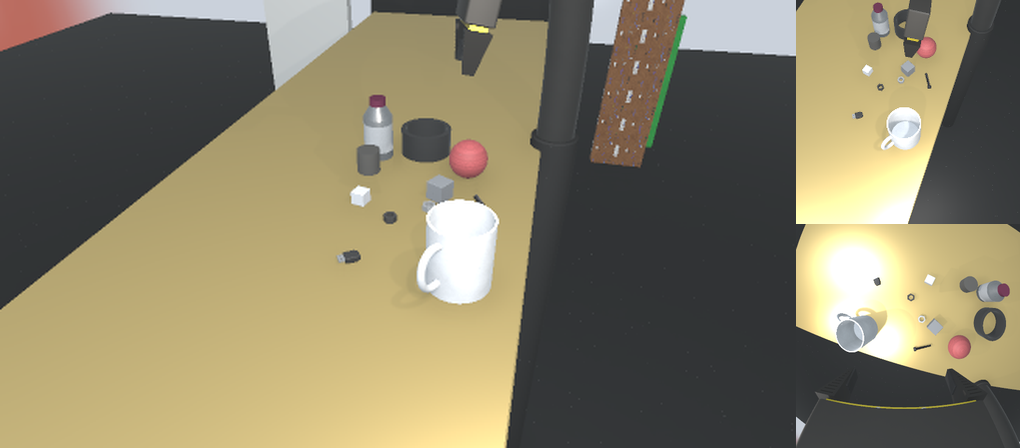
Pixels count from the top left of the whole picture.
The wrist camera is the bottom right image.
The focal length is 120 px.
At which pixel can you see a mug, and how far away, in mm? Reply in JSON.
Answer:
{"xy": [853, 332], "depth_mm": 377}

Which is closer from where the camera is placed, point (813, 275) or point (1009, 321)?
point (1009, 321)

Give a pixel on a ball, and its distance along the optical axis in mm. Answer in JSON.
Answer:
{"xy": [959, 346], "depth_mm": 299}

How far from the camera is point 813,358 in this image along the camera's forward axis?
63.39 inches

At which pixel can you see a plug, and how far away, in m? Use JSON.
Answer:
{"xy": [876, 280], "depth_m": 0.332}

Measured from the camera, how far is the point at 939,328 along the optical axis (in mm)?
326

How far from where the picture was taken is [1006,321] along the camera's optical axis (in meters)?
0.325

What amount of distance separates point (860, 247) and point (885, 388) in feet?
5.266

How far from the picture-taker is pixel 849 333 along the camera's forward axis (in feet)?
1.169

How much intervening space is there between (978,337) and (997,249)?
1.026ft

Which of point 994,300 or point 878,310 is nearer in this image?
point 994,300

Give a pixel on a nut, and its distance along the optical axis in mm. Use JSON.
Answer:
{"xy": [921, 321], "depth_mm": 348}

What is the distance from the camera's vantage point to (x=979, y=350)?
0.359m

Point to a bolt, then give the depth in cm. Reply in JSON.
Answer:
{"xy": [921, 347], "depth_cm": 36.8}

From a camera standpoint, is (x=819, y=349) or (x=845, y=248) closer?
(x=845, y=248)

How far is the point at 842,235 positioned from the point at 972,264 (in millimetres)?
462

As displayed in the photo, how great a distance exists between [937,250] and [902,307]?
0.207 m

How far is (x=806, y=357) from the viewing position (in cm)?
163.6

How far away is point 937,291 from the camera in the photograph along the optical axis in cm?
33.2

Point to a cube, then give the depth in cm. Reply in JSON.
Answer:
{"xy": [934, 326], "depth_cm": 32.6}

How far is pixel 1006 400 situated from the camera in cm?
142.9

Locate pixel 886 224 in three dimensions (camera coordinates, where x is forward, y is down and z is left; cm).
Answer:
(28.9, -36.5, 6.1)

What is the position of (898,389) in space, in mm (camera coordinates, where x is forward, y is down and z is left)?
(1536, 704, 111)
